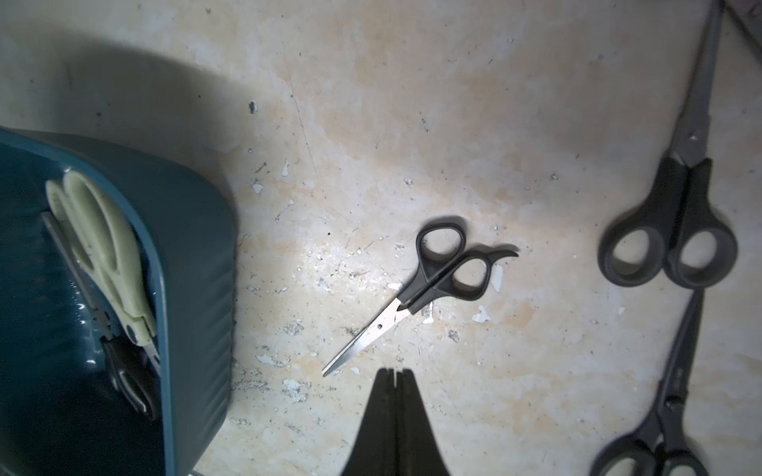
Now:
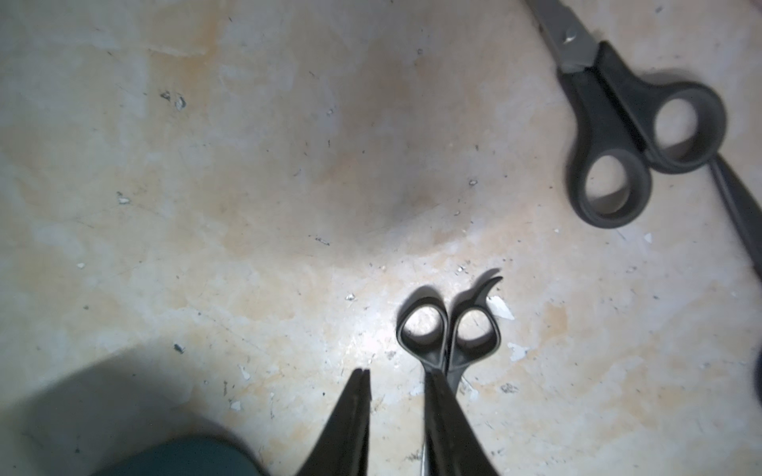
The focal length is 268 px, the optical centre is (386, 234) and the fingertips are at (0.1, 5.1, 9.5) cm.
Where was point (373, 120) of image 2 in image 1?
[531, 73]
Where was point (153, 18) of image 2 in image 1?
out of view
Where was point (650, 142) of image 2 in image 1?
[678, 247]
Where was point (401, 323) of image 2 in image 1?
[426, 229]
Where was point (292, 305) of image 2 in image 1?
[364, 150]
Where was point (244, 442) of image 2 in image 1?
[238, 219]
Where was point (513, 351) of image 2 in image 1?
[479, 313]
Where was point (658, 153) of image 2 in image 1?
[676, 259]
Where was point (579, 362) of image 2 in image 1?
[511, 355]
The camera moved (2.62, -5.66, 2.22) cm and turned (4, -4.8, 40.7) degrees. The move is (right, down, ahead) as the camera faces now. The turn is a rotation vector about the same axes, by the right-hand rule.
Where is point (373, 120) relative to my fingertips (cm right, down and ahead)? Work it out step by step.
In image 1: (531, 73)
Lens distortion: small
Without the rotation = (531, 73) rotated by (-4, 4.8, -40.7) degrees = (417, 31)
Shift in y = 31 - 120 = -89 px
Pixels from centre = 31 - 234 = -203 px
Depth = (focal length * move down - pixels from centre * move ahead) / shift = (268 * (-5.66) - (-203) * 2.22) / (-89) = (-1516.88 - (-450.66)) / (-89) = -1066.22 / (-89) = 12.0 cm
Right of the camera: about -0.6 cm
Down from the camera: about -4.8 cm
Offset = (right, down, depth) - fingertips = (-0.6, -4.8, 12.0) - (0.1, 5.1, 9.5) = (-0.7, -9.9, 2.5) cm
Between the fingers? no
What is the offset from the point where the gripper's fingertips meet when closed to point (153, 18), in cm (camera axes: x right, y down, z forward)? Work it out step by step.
In image 1: out of view, so can't triangulate
Depth: about 11.1 cm
Right of the camera: about -9.7 cm
Down from the camera: about -8.4 cm
Offset = (right, down, depth) - fingertips = (-9.7, -8.4, 11.1) - (0.1, 5.1, 9.5) = (-9.8, -13.5, 1.6) cm
Between the fingers? no
